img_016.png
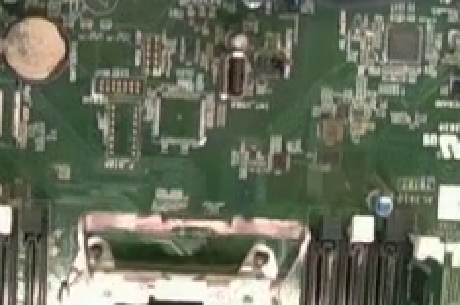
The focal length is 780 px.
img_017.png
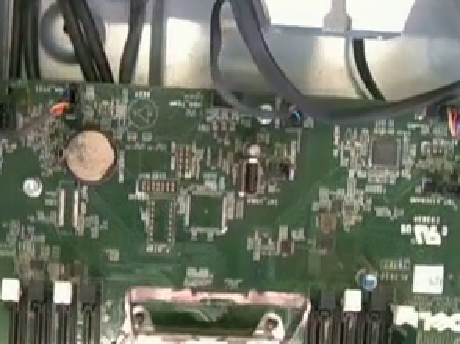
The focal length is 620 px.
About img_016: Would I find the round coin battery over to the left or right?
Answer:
Left
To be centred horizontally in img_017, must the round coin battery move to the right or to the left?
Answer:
Right
